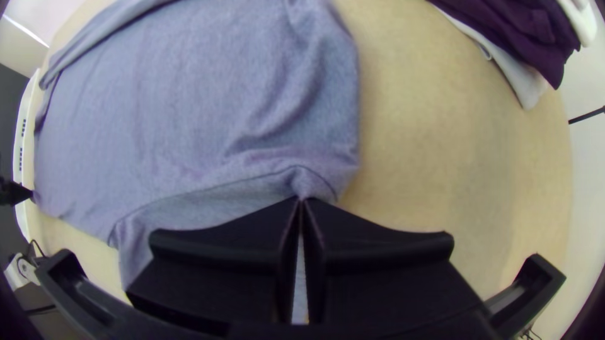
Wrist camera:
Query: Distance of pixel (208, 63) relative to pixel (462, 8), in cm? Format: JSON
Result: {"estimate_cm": 23.7}
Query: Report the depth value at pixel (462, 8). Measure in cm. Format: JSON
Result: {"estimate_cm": 13.0}
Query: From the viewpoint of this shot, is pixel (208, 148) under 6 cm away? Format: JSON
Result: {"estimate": false}
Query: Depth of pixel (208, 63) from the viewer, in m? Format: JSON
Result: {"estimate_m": 0.159}
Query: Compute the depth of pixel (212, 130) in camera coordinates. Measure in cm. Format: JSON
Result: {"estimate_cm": 14.9}
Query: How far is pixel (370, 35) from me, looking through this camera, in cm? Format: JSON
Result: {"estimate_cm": 15.6}
